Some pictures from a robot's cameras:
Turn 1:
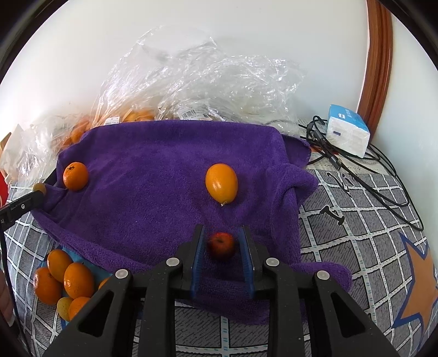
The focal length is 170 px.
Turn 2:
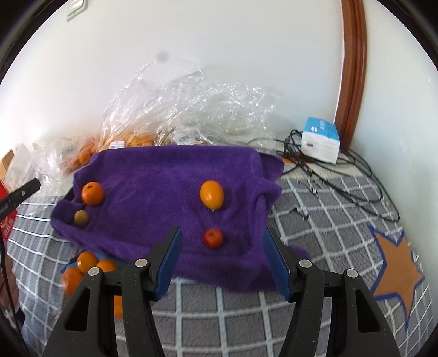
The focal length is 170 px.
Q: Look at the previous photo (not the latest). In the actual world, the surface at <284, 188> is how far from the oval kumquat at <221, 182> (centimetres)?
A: 5.7cm.
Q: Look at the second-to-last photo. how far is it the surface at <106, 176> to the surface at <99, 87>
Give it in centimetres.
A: 30.4cm.
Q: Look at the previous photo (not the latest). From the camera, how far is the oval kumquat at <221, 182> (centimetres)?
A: 15.3cm.
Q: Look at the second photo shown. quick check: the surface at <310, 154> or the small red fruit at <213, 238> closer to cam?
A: The small red fruit at <213, 238>.
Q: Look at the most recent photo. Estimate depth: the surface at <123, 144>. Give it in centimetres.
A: 32.3cm.
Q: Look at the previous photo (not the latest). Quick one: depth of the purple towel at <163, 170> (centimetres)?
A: 20.0cm.
